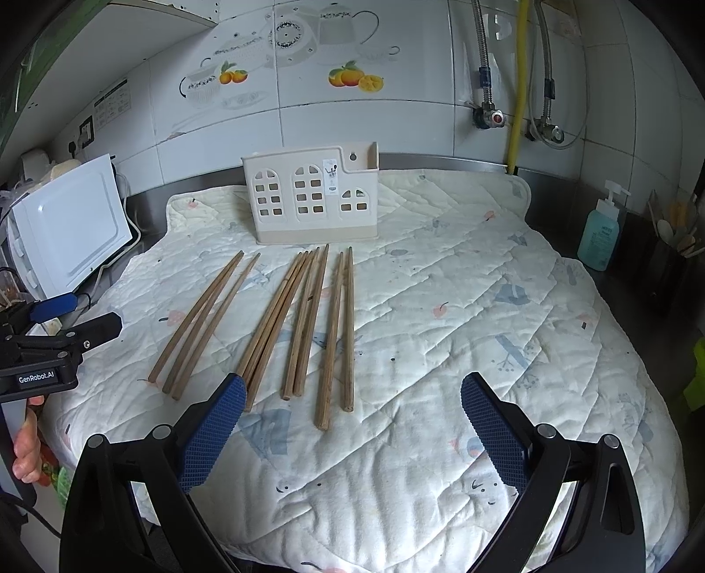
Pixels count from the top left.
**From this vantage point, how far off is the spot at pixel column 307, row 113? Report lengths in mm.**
419 millimeters.

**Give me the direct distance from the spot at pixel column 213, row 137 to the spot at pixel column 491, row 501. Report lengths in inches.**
27.1 inches.

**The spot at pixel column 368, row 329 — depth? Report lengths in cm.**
24.6 centimeters.

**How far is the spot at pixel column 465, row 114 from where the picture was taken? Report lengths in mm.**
391 millimeters.

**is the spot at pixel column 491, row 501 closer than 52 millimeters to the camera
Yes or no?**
No.

